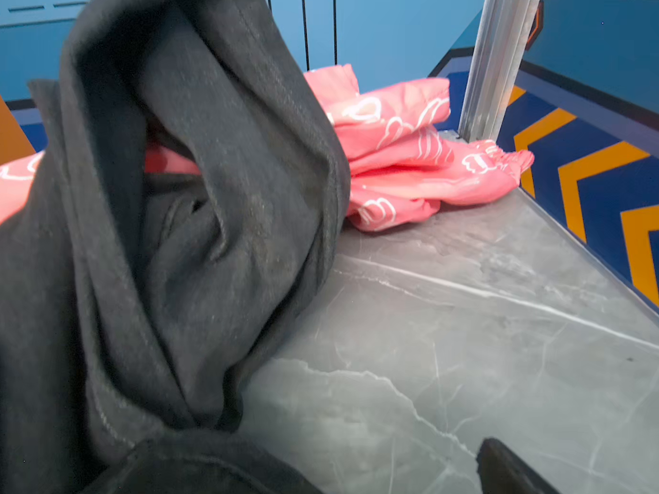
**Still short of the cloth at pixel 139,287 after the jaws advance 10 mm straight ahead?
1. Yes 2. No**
1

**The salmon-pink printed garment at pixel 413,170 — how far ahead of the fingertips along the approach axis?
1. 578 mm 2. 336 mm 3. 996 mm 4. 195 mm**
4

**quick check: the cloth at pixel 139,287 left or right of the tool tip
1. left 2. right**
1

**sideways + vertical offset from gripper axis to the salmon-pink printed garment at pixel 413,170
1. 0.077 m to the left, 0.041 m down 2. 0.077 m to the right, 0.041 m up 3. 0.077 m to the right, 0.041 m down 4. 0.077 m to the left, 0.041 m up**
2

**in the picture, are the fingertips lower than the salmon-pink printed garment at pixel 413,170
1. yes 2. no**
1

